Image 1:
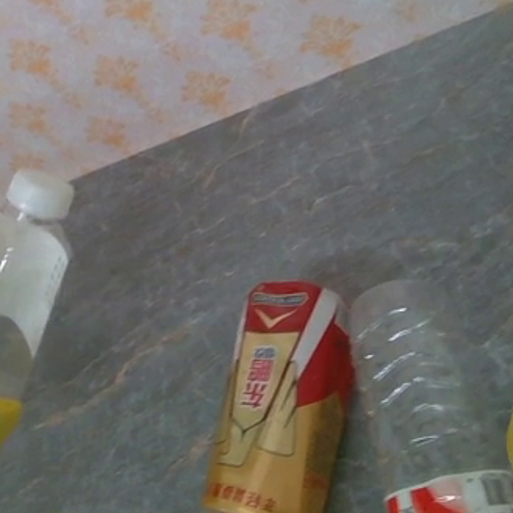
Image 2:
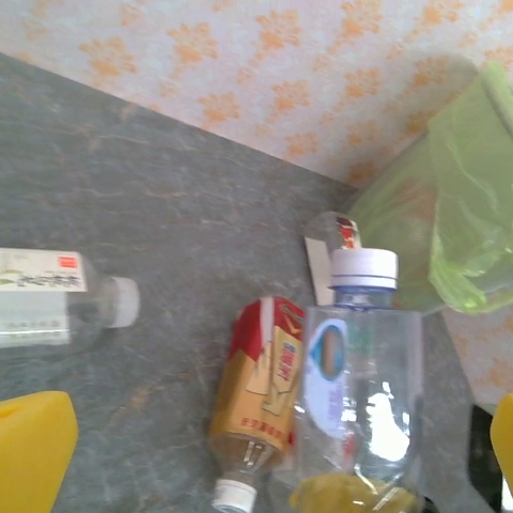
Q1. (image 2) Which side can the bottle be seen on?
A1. left

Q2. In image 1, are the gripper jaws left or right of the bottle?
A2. left

